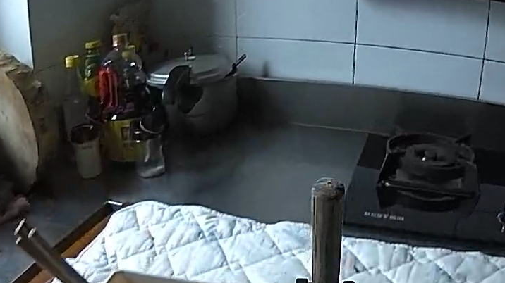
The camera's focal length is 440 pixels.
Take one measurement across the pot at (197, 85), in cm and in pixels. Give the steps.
Physical size ≈ 19.1 cm
Edges: (190, 132), (197, 54)
Size in the image = √((197 − 190)² + (132 − 54)²) = 78 px
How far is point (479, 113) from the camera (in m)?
1.03
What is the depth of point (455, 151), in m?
0.89
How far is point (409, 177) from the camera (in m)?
0.85
